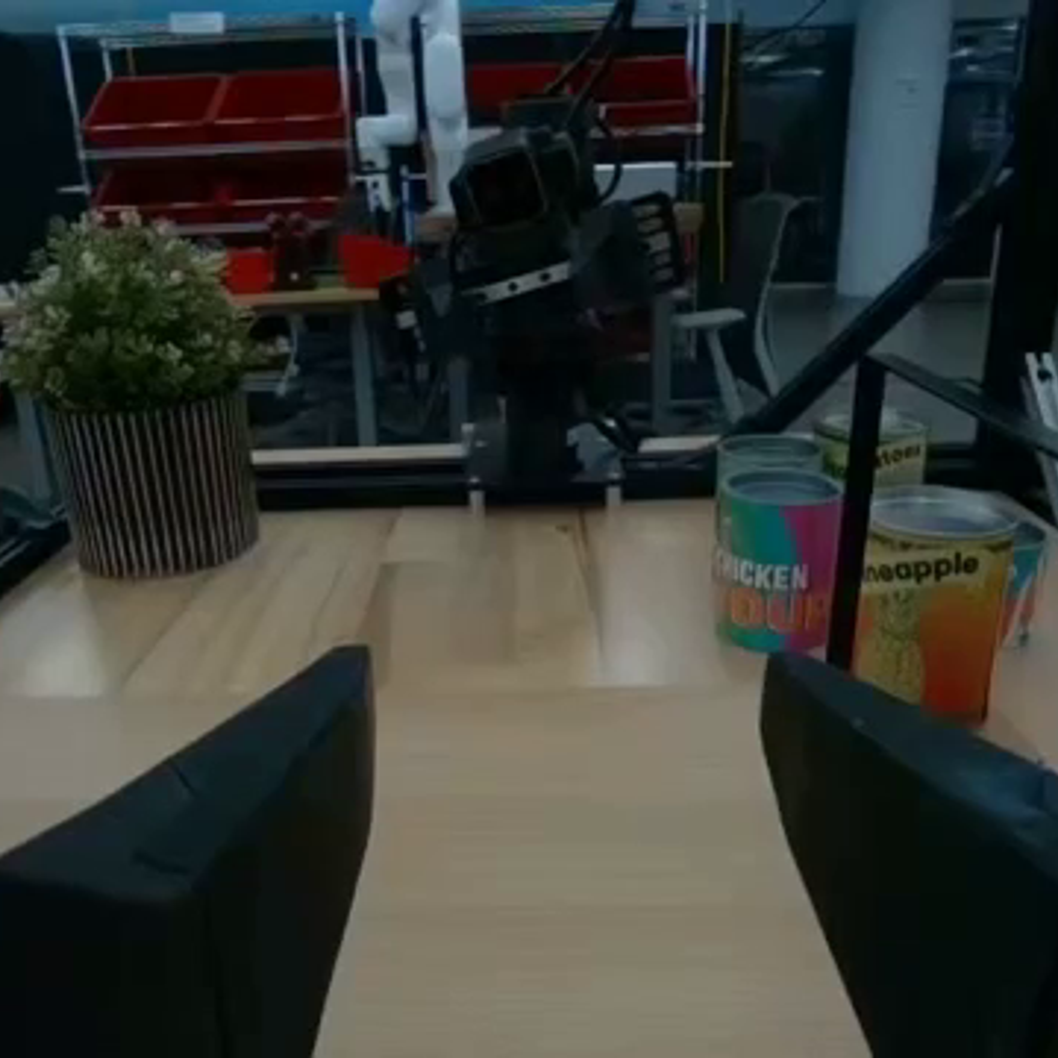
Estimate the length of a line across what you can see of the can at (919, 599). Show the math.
Actual size ≈ 5.7 cm
Endpoints: (863, 591), (999, 611)
Size in pixels = sqrt((999 - 863)^2 + (611 - 591)^2) = 137 px
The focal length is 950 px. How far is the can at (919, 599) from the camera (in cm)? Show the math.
Distance = focal length * actual size / size in pixels = 950 * 5.7 / 137 = 39.5 cm
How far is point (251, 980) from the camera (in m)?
0.065
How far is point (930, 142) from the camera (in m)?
3.842
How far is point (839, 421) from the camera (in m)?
0.578
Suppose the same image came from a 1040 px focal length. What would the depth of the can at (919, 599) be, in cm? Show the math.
Distance = focal length * actual size / size in pixels = 1040 * 5.7 / 137 = 43.3 cm
